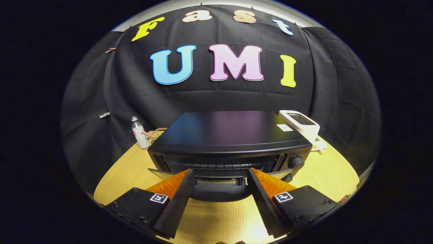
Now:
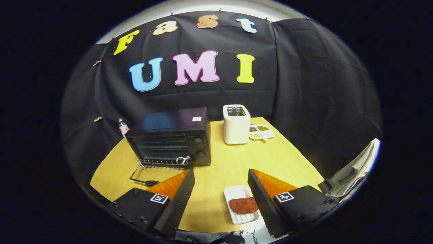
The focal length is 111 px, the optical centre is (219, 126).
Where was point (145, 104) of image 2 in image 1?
[168, 101]
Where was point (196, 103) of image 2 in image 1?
[235, 105]
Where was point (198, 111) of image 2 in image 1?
[270, 115]
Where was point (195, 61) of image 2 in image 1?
[237, 55]
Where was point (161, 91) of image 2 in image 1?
[191, 86]
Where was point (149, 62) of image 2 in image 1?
[178, 49]
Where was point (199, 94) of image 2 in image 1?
[239, 94]
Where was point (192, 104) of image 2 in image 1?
[230, 106]
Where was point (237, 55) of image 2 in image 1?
[280, 55]
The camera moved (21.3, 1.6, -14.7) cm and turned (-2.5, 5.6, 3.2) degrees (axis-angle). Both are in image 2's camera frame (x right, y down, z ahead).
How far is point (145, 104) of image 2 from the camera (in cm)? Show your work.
Same point in image 1: (168, 101)
Lens distortion: too large to triangulate
Depth by eye ≈ 75.9 cm
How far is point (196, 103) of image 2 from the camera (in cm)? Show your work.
Same point in image 1: (235, 105)
Lens distortion: too large to triangulate
Depth by eye ≈ 84.9 cm
